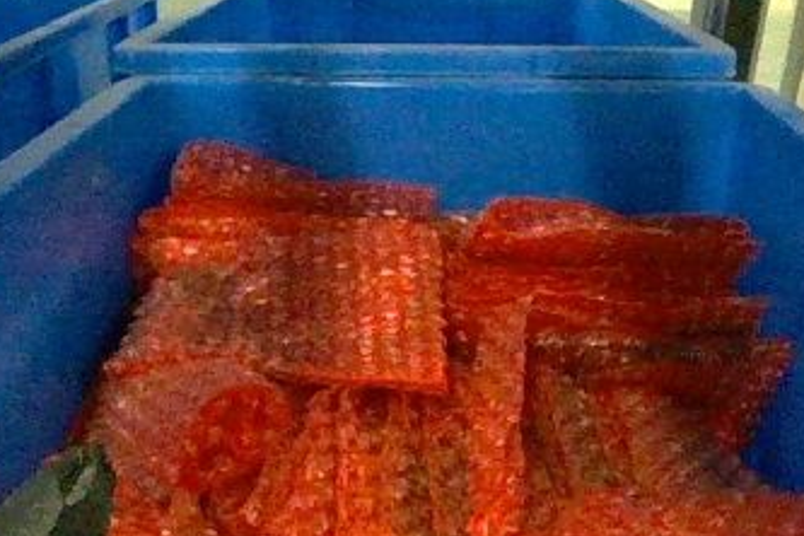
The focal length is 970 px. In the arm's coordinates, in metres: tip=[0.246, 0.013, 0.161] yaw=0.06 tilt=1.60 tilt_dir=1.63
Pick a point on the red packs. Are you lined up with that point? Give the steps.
Red packs: pixel (443, 505)
Spot straight below the gripper: below the picture
Gap right in the picture ≈ 0.001 m
Gap up in the picture ≈ 0.160 m
Picture right, in the arm's axes = (cos(yaw), sin(yaw)) = (cos(0.06), sin(0.06)) = (0.998, 0.060)
Picture up, in the arm's axes = (-sin(yaw), cos(yaw)) = (-0.060, 0.998)
Move = gap right × picture right + gap up × picture up = 0.001 × (0.998, 0.060) + 0.160 × (-0.060, 0.998) = (-0.009, 0.160) m
Goal = tip + move = (0.246, 0.013) + (-0.009, 0.160) = (0.237, 0.173) m
Length of the move = √((-0.009)² + 0.160²) = 0.160 m
Lined up (within 0.02 m)? 0.160 ≥ 0.02, so no
